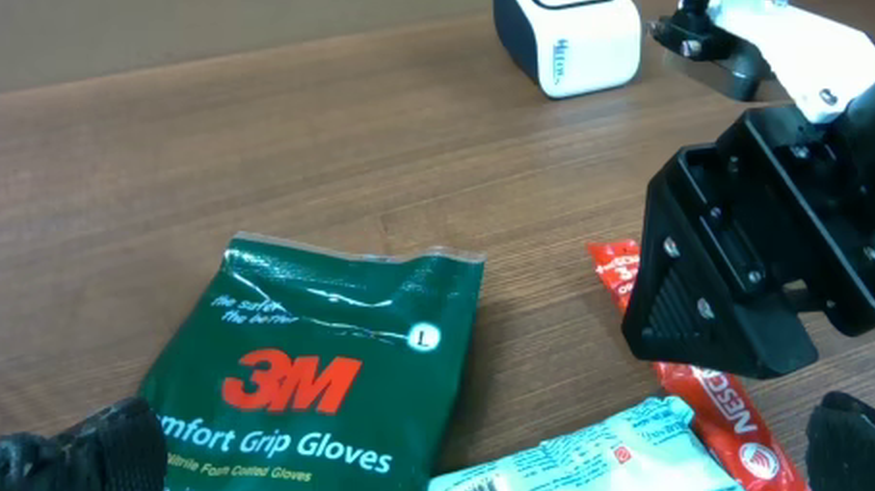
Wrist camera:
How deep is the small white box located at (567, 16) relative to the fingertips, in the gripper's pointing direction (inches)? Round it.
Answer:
16 in from the fingertips.
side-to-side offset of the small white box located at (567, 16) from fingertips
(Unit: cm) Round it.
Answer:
About 6 cm right.
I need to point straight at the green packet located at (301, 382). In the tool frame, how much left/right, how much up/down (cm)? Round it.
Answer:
Move 8 cm left and 11 cm down.
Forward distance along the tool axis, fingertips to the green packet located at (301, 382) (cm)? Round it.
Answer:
13 cm forward.
